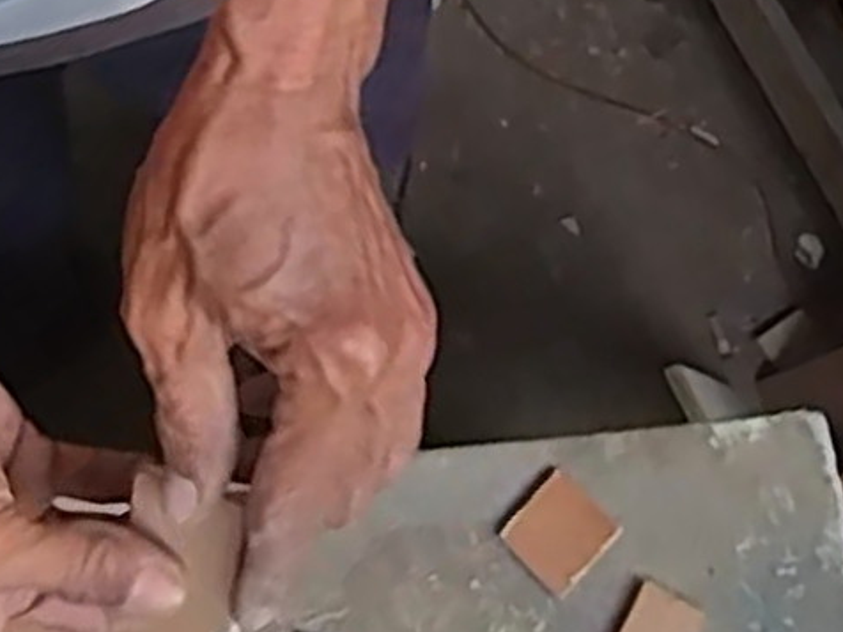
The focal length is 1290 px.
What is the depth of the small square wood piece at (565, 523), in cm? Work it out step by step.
Edges: (523, 500), (590, 568)
True size ≈ 4.1 cm
Size in the image = √((590 - 523)² + (568 - 500)²) = 95 px
Distance = focal length · true size / size in the image = 1290 · 4.1 / 95 = 55.7 cm
